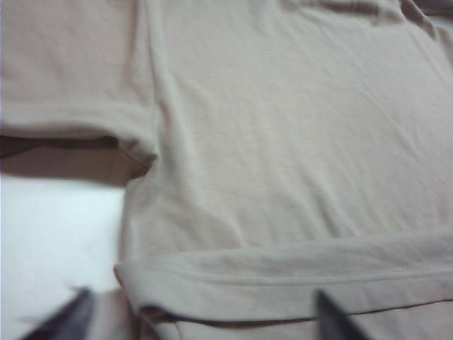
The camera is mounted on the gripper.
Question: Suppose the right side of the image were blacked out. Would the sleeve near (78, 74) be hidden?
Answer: No

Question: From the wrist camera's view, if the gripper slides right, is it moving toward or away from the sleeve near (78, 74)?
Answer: Away from

